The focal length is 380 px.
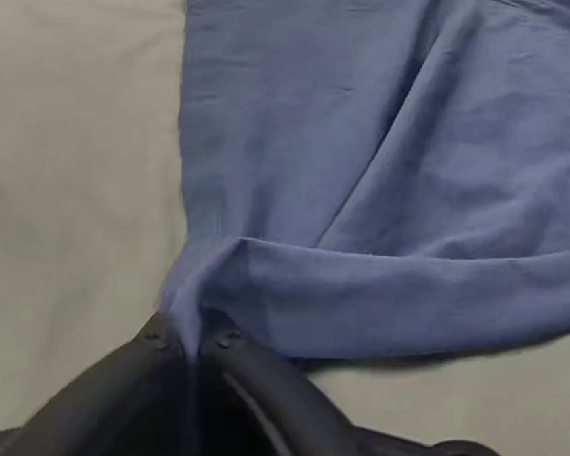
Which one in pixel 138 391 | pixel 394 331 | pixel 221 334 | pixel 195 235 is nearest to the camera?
pixel 138 391

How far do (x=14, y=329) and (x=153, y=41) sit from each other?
24.4 centimetres

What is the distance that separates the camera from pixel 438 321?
136 mm

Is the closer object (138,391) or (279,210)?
(138,391)

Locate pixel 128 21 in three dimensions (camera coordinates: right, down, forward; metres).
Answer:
(-0.140, -0.191, 0.299)

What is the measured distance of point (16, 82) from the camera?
237 mm

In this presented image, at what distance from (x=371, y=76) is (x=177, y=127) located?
0.431 ft

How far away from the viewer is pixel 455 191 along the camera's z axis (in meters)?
0.184

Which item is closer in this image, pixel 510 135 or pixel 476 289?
pixel 476 289

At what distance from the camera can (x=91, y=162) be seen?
18.9 cm

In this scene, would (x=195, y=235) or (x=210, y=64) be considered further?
(x=210, y=64)

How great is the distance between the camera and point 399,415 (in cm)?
13.0

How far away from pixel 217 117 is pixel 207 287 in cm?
12.3

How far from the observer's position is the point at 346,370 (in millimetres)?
133

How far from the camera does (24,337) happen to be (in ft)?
0.421

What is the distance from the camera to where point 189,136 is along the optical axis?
0.202m

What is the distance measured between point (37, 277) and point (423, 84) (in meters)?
0.243

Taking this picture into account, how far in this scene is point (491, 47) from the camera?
28.0 cm

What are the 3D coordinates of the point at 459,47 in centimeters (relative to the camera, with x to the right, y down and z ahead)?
(14.5, -13.1, 26.7)

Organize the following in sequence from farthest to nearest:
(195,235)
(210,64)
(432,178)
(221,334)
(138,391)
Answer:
(210,64), (432,178), (195,235), (221,334), (138,391)

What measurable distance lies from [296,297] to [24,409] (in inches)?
4.23

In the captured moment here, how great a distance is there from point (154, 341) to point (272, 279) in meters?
0.048

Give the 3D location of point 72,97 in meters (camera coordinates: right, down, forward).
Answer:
(-0.145, -0.088, 0.225)
